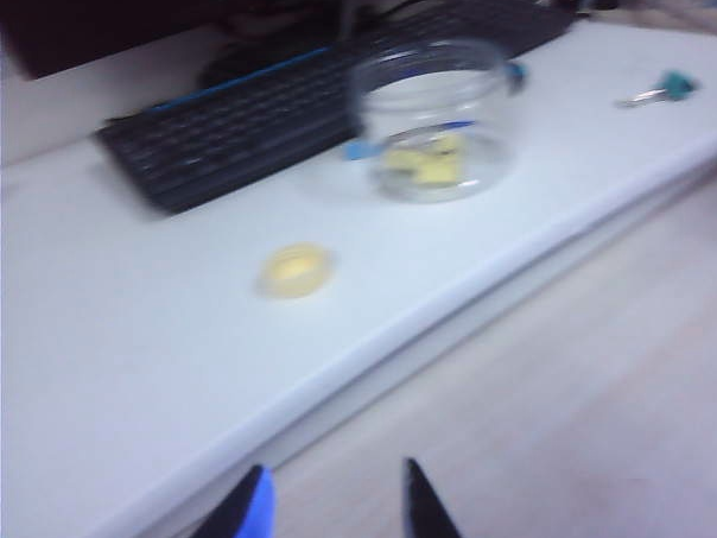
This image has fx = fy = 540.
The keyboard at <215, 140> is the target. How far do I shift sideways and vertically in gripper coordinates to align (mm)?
left 124, down 37
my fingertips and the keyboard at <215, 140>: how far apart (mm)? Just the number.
355
